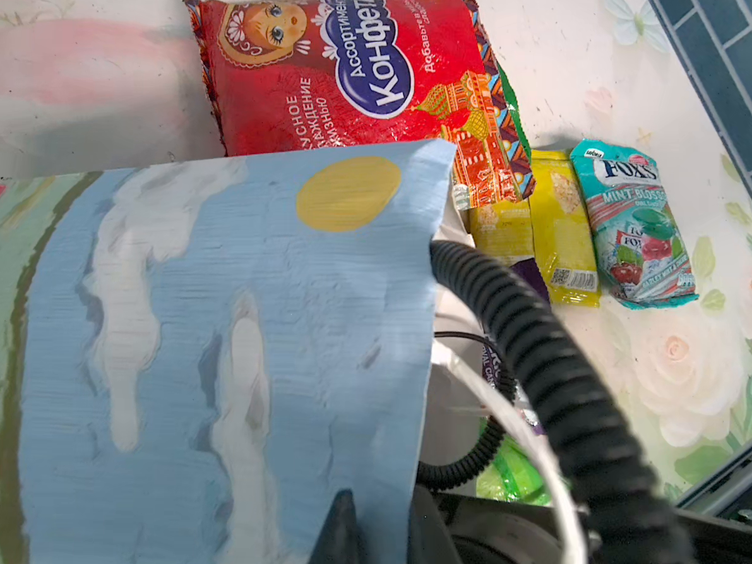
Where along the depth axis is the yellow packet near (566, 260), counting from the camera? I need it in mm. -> 381 mm.
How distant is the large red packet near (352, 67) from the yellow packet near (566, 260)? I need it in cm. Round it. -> 24 cm.
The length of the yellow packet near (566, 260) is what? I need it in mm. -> 140 mm.
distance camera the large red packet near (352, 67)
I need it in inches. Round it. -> 12 in.
